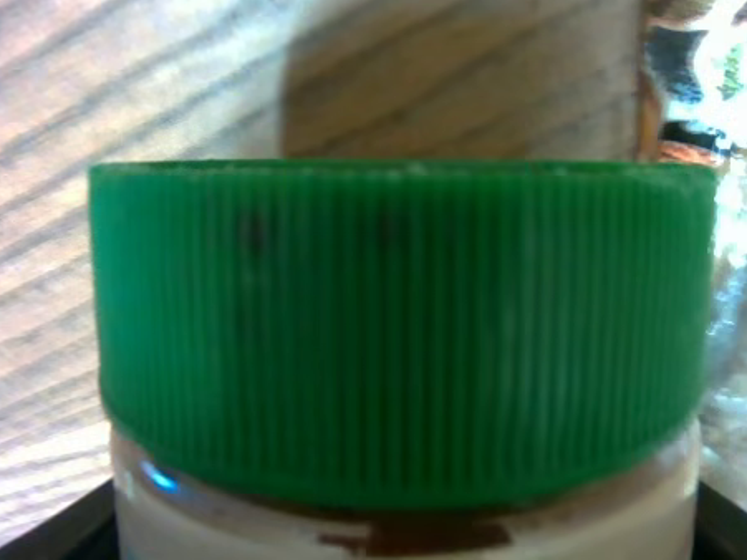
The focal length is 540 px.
Give the sideways, vertical and forward/back distances from the fingertips to the green lid. (Unit: centimeters) left by 0.1 cm, up by 4.2 cm and back by 2.6 cm
